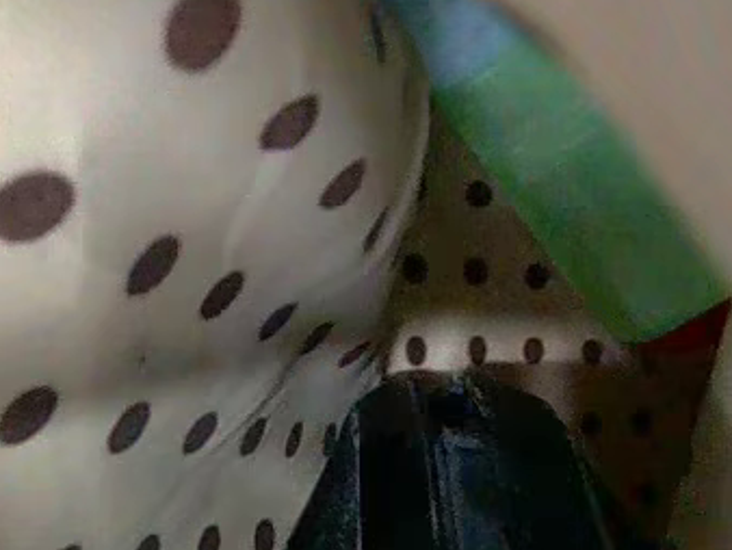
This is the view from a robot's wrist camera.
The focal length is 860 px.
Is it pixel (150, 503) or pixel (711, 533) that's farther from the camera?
pixel (711, 533)
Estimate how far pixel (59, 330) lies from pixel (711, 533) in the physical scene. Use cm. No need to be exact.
8 centimetres
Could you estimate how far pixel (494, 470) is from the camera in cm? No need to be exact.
7 centimetres
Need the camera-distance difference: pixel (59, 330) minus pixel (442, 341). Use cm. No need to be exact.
-6 centimetres
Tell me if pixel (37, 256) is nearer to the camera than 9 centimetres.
yes
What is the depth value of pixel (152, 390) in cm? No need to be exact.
7 centimetres
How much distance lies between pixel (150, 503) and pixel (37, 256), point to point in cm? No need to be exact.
3 centimetres
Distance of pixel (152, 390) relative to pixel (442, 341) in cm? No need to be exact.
6 centimetres
